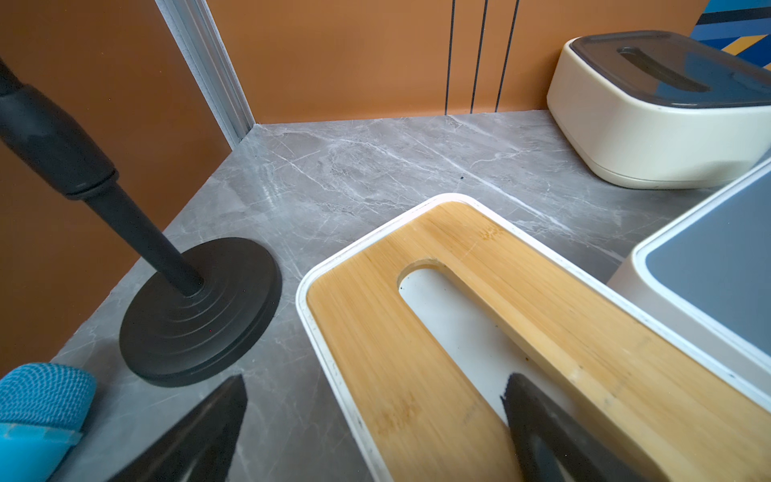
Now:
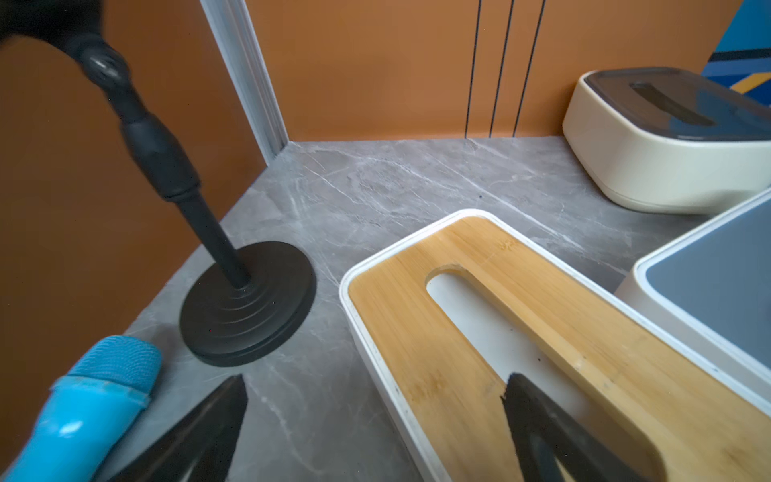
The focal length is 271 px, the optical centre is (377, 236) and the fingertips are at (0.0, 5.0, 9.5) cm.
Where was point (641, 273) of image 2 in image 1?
[640, 260]
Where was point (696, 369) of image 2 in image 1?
[708, 375]
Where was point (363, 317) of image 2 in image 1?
[323, 330]
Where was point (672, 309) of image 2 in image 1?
[675, 301]
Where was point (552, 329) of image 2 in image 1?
[544, 334]
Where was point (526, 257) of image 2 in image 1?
[512, 247]
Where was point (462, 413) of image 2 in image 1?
[438, 446]
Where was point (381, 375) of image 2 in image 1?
[342, 404]
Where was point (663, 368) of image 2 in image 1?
[671, 376]
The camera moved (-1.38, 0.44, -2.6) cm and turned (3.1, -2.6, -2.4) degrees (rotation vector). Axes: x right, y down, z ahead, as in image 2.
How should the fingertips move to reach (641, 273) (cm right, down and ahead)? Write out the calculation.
Same point in image 1: (640, 260)
Lens distortion: small
With the camera's turn undone = (640, 260) rotated by (-3.1, 2.6, 2.4) degrees = (666, 288)
Shift in x = 666 − 641 = 25 px
Pixels from centre = 666 − 377 = 289 px
Depth = (focal length × move right − pixels from centre × move ahead) ÷ shift = (271 × (-1.38) − 289 × (-2.6)) ÷ 25 = (-373.98 − (-751.4)) ÷ 25 = 377.42 ÷ 25 = 15.1 cm
Right of the camera ≈ 14.8 cm
Down from the camera ≈ 1.9 cm
Offset = (right, down, depth) − fingertips = (14.8, 1.9, 15.1) − (0.0, 5.0, 9.5) = (14.8, -3.1, 5.6) cm
Would the fingertips close on that exact spot? no
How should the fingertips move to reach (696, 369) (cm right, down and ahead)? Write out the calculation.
Same point in image 1: (708, 375)
Lens distortion: small
With the camera's turn undone = (708, 375) rotated by (-3.1, 2.6, 2.4) degrees = (745, 419)
Shift in y = 419 − 369 = 50 px
Pixels from centre = 419 − 236 = 183 px
Depth = (focal length × move down − pixels from centre × move ahead) ÷ shift = (271 × 0.44 − 183 × (-2.6)) ÷ 50 = (119.24 − (-475.8)) ÷ 50 = 595.04 ÷ 50 = 11.9 cm
Right of the camera ≈ 14.1 cm
Down from the camera ≈ 5.5 cm
Offset = (right, down, depth) − fingertips = (14.1, 5.5, 11.9) − (0.0, 5.0, 9.5) = (14.1, 0.5, 2.4) cm
Would the fingertips close on that exact spot? no
